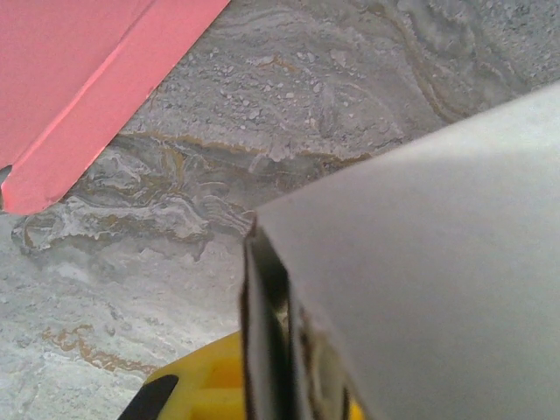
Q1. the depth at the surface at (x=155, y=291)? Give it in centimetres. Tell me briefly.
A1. The distance between the lens and the surface at (x=155, y=291) is 19.3 centimeters.

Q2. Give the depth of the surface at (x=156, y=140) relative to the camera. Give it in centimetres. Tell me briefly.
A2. From the viewpoint of this photo, the surface at (x=156, y=140) is 18.7 centimeters away.

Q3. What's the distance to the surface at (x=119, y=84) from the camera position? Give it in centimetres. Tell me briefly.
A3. The surface at (x=119, y=84) lies at roughly 18.2 centimeters from the camera.

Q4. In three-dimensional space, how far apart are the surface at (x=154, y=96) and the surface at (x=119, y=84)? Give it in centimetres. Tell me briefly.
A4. The surface at (x=119, y=84) lies at a distance from the surface at (x=154, y=96) of about 1.9 centimeters.

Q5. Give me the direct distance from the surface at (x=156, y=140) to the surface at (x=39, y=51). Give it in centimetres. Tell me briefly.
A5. The real-world distance between the surface at (x=156, y=140) and the surface at (x=39, y=51) is approximately 7.5 centimeters.

